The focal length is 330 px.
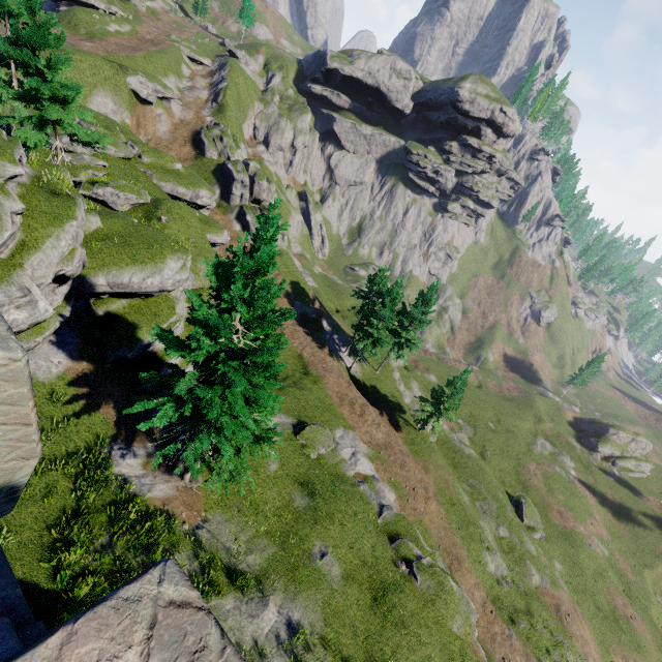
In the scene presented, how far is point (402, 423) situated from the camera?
3922 cm

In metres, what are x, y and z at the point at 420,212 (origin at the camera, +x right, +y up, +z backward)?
(20.98, 27.78, -77.62)

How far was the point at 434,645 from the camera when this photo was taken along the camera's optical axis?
1764cm

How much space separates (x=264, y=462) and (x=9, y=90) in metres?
25.1

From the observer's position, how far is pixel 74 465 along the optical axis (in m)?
12.8

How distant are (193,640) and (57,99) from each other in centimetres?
2588

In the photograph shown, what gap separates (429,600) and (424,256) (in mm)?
69591

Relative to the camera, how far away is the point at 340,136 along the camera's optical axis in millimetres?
71875

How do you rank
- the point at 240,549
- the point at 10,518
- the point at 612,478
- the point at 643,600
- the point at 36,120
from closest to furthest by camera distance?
the point at 10,518
the point at 240,549
the point at 36,120
the point at 643,600
the point at 612,478

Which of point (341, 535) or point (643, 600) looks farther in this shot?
point (643, 600)

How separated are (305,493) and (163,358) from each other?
12139 mm

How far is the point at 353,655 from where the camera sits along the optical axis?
15516mm

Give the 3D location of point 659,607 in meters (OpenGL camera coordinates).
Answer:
(40.49, -34.12, -40.81)

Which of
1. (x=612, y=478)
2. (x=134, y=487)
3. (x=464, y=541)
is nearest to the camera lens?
(x=134, y=487)

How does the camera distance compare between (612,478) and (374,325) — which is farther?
(612,478)

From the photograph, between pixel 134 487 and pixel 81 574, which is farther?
pixel 134 487

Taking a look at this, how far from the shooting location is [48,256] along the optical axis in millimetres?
13320

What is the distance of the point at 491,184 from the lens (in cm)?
7725

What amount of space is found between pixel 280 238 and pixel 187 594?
160ft

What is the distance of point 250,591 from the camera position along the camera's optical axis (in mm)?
14469

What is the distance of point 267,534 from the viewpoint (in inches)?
710

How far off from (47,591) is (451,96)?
86.4 metres

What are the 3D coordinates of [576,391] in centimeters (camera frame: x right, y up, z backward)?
(5882, -1449, -7925)
